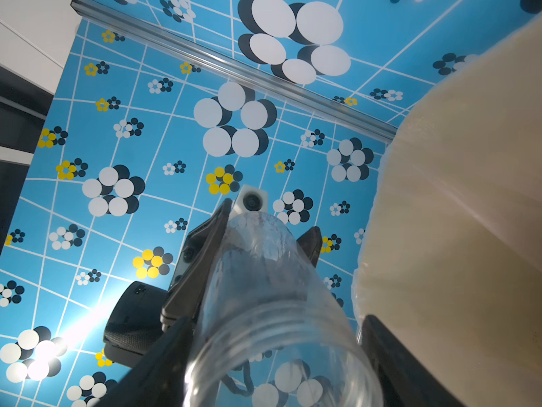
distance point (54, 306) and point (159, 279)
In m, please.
0.275 meters or so.

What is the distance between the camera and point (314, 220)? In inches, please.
Around 26.6 inches.

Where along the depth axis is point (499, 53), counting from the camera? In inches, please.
Roughly 5.6 inches.

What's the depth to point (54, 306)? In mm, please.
About 612 millimeters.

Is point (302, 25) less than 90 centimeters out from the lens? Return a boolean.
True

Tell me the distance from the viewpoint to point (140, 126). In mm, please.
Roughly 619 millimeters.

